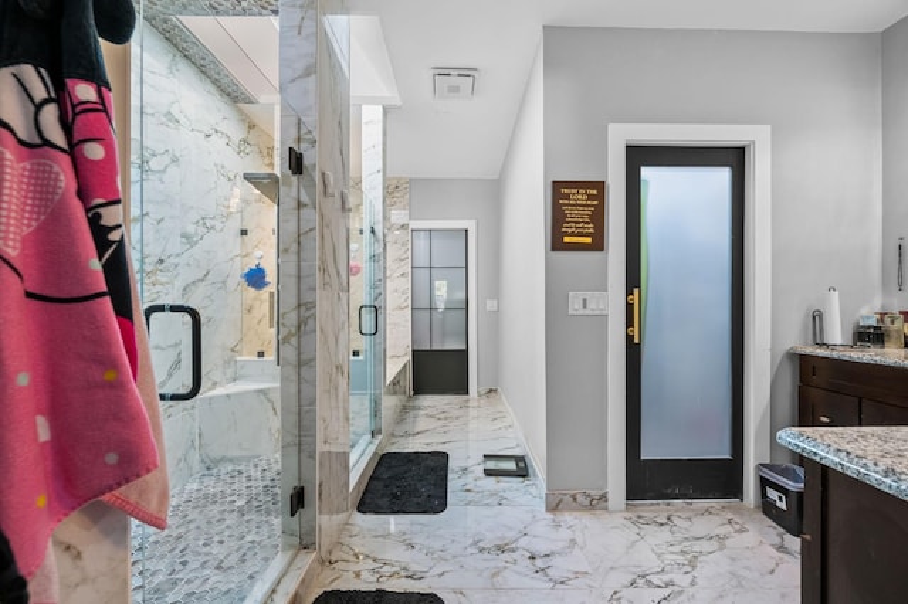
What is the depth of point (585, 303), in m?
2.316
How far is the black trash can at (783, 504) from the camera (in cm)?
216.8
